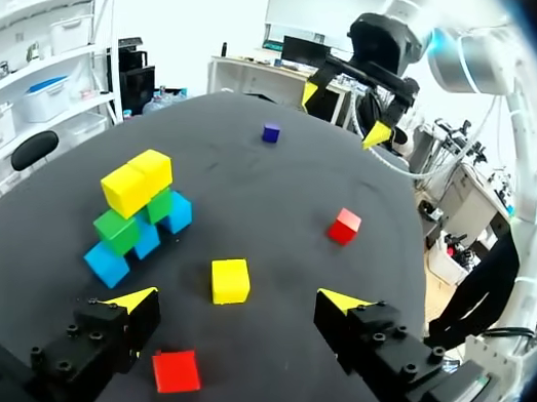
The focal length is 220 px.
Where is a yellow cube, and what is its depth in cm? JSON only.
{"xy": [230, 277], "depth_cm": 17.7}
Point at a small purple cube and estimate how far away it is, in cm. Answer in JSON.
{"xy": [271, 130], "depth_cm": 41.6}
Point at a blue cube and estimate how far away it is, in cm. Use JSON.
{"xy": [109, 267], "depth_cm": 16.6}
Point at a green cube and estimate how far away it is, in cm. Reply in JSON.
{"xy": [118, 231], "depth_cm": 16.1}
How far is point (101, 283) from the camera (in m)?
0.181
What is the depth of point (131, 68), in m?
1.427
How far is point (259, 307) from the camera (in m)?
0.190
